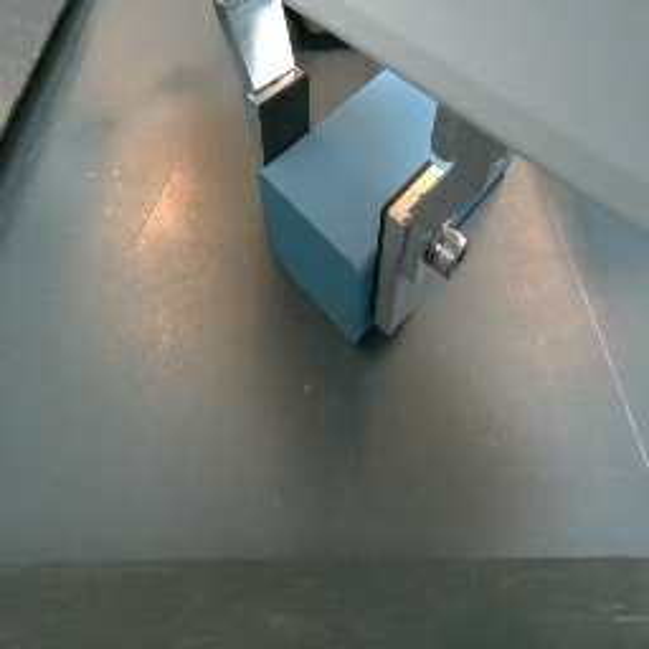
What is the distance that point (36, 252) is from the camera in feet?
0.545

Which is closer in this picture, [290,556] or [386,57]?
[386,57]

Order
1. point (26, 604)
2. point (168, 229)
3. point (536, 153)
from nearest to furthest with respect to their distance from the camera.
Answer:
point (536, 153)
point (26, 604)
point (168, 229)

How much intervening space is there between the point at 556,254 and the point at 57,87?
0.259m

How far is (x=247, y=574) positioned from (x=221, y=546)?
0.046 ft

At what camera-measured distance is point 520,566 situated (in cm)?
10.5

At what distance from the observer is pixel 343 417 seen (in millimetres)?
131

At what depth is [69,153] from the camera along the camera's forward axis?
0.193 meters

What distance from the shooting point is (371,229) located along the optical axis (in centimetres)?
13.4

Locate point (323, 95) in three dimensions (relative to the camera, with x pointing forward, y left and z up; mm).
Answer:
(206, -3, 90)

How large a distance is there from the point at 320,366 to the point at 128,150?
13.1 centimetres

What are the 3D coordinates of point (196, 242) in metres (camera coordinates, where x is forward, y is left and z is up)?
(0.166, 0.051, 0.026)

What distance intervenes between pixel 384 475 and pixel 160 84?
19.3cm

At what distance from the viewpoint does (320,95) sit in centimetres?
20.6

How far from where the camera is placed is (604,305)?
5.76 inches

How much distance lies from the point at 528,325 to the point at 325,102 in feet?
0.418

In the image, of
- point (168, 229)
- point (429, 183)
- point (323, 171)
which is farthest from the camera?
point (168, 229)

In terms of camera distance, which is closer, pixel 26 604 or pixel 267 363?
pixel 26 604

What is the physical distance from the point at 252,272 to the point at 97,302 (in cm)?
6.1

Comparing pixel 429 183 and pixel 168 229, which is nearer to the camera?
pixel 429 183

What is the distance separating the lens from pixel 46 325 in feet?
0.493

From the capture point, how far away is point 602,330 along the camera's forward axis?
14.2cm

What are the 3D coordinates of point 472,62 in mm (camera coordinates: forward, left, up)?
(65, -26, 33)
